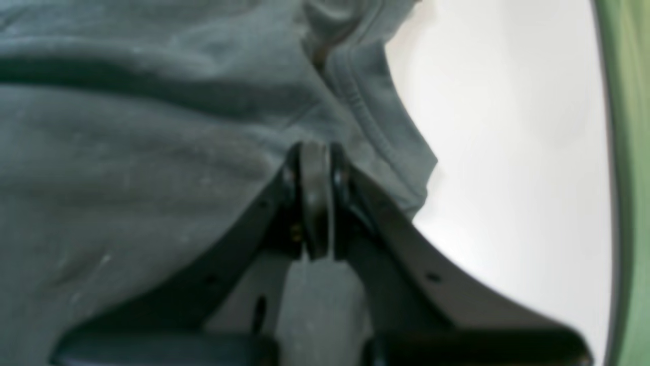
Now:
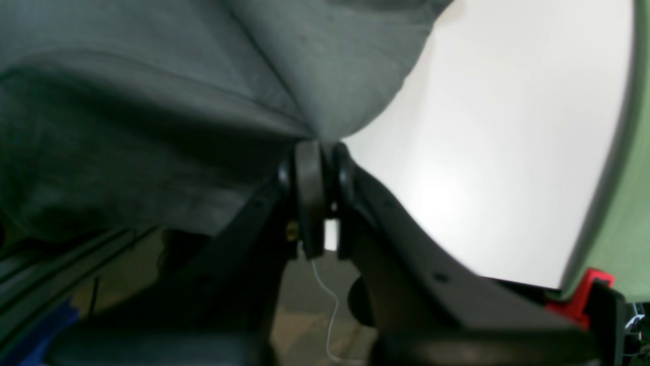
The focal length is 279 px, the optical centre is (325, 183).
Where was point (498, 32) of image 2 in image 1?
[478, 245]
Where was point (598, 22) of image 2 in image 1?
[564, 200]
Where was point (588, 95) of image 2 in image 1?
[578, 266]
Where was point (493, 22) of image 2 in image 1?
[471, 238]
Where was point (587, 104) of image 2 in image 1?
[580, 275]
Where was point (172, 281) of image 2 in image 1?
on the gripper
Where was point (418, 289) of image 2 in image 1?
on the gripper
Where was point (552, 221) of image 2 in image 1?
out of view
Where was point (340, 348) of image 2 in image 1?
out of view
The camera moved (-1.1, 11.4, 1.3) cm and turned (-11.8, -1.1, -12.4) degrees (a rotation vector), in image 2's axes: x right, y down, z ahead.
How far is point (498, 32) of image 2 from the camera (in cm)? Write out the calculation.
Same point in image 1: (478, 245)
Lens distortion: small
With the camera's turn undone = (478, 245) rotated by (11.8, 1.1, 12.4) degrees = (469, 218)
Shift in y = 218 - 32 = 186 px
Pixels from centre = 218 - 183 = 35 px
Depth = (focal length * move down - pixels from centre * move ahead) / shift = (279 * 11.4 - 35 * 1.3) / 186 = (3180.6 - 45.5) / 186 = 3135.1 / 186 = 16.9 cm
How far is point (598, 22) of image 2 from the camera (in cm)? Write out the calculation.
Same point in image 1: (564, 200)
Lens distortion: small
With the camera's turn undone = (564, 200) rotated by (11.8, 1.1, 12.4) degrees = (568, 195)
Shift in y = 195 - 22 = 173 px
Pixels from centre = 195 - 183 = 12 px
Depth = (focal length * move down - pixels from centre * move ahead) / shift = (279 * 11.4 - 12 * 1.3) / 173 = (3180.6 - 15.6) / 173 = 3165 / 173 = 18.3 cm
